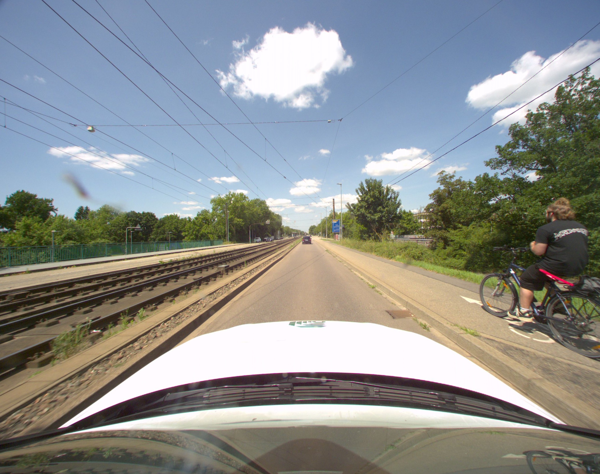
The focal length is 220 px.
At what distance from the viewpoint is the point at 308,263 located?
13.1 metres

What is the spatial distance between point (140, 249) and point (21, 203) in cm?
7422

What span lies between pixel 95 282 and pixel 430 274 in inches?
479

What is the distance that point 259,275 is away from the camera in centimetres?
873

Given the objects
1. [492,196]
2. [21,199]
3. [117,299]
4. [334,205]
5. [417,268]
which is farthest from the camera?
[21,199]

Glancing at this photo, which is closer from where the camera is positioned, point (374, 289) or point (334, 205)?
point (374, 289)

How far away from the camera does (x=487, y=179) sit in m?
12.6

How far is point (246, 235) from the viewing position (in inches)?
3107

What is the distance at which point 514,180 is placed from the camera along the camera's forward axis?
1251cm

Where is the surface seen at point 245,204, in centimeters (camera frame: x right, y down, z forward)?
(-1674, -896, 6464)

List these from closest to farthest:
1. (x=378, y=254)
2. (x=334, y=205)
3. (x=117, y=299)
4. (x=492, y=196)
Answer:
1. (x=117, y=299)
2. (x=378, y=254)
3. (x=492, y=196)
4. (x=334, y=205)

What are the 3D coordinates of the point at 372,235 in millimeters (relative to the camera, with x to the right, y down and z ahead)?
(5955, 16, 19533)

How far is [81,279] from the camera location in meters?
8.96

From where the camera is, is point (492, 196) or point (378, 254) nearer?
point (378, 254)

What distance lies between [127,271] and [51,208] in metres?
92.3

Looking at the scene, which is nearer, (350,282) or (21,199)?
(350,282)

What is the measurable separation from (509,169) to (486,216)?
9.72 feet

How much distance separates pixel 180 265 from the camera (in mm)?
13806

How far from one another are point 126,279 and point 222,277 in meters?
3.97

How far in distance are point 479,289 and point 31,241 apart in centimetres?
5867

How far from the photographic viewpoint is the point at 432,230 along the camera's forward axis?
88.7 feet

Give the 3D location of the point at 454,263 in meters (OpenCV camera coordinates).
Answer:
(12.92, 2.33, 19.25)

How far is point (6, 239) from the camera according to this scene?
37527mm
